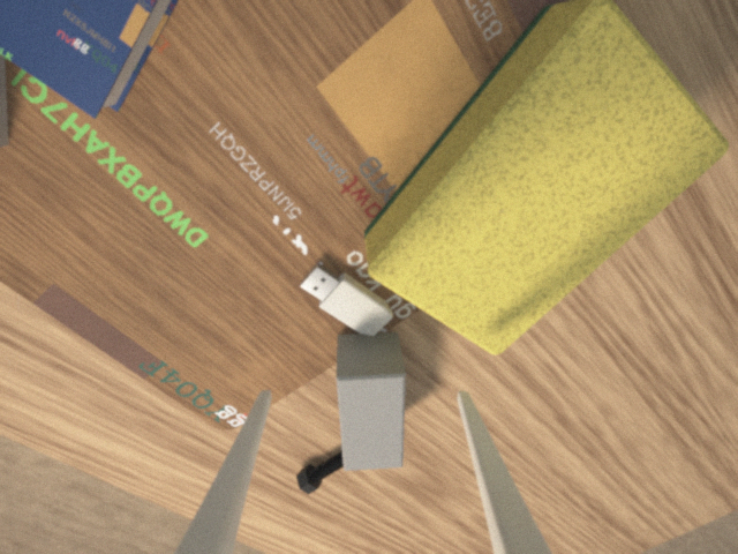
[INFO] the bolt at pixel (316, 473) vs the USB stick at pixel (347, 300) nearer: The USB stick.
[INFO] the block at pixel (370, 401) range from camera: 17cm.
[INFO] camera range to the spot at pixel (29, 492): 149cm.
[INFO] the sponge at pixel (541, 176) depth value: 12cm.
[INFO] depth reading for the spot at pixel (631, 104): 12cm.
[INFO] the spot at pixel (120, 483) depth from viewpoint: 24cm.
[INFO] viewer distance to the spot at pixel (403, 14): 13cm.
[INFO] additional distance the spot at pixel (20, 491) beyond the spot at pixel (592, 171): 136cm.
